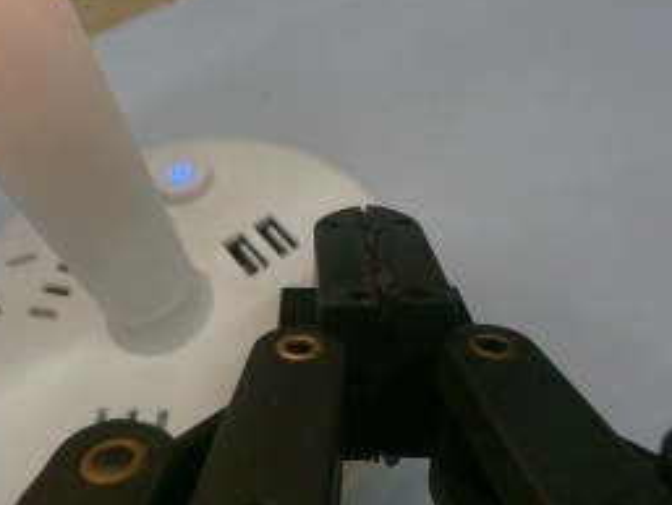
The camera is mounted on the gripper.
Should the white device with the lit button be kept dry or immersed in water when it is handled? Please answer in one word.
Dry
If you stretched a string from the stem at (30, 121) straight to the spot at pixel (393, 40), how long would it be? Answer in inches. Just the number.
7.3
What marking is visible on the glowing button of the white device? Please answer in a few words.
A blue power symbol
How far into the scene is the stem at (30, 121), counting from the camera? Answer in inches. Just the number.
2.8
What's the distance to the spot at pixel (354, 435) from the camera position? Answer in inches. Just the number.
3.2
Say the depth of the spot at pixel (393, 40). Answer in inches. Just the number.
9.2
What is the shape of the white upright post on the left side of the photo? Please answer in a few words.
A smooth, rounded column
